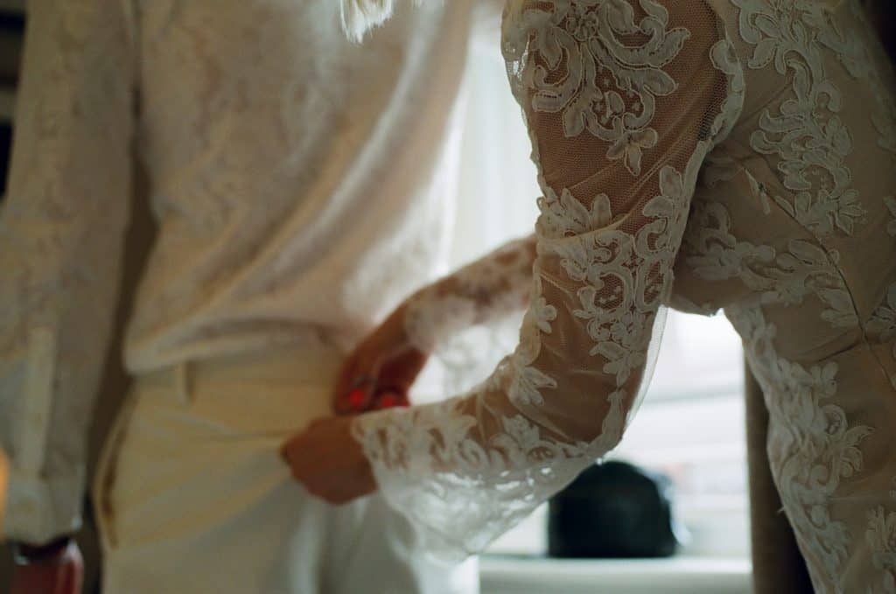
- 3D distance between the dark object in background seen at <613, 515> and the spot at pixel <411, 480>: 0.92 m
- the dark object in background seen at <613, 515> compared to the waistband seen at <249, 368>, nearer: the waistband
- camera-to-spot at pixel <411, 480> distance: 1.87 m
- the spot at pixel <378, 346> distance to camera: 2.11 m
